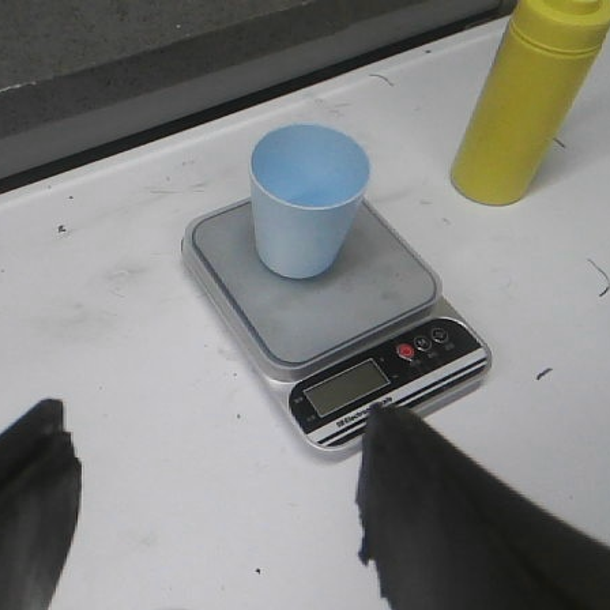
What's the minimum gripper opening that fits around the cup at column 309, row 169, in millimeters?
67 mm

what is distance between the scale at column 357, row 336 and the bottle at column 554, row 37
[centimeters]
23.4 cm

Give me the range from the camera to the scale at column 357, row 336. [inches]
17.2 in

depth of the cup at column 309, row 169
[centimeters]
44.0 cm

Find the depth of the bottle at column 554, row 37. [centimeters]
43.9 cm

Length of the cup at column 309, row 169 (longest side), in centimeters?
9.9 cm

